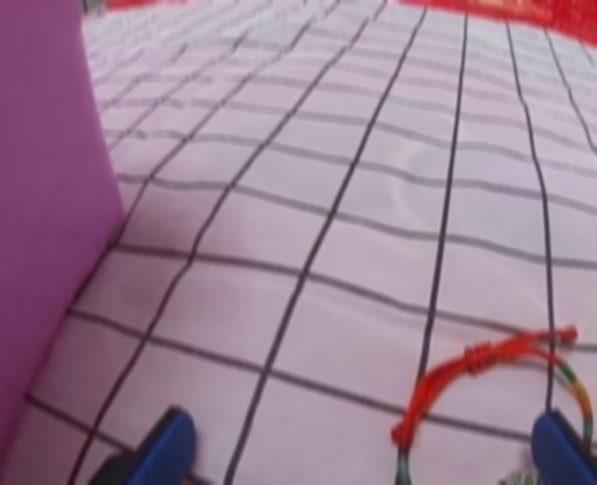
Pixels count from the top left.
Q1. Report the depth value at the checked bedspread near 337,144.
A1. About 216 millimeters.

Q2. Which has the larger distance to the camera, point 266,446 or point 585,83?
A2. Point 585,83, I'd say.

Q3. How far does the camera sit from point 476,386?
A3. Approximately 121 millimeters.

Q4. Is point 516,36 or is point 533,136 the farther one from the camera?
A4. Point 516,36 is the more distant one.

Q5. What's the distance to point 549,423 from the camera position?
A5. About 88 millimeters.

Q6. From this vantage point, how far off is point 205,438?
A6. That's 115 millimeters.

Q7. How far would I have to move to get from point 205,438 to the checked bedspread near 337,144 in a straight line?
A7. Best guess: 157 millimeters.

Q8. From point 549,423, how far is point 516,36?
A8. roughly 424 millimeters

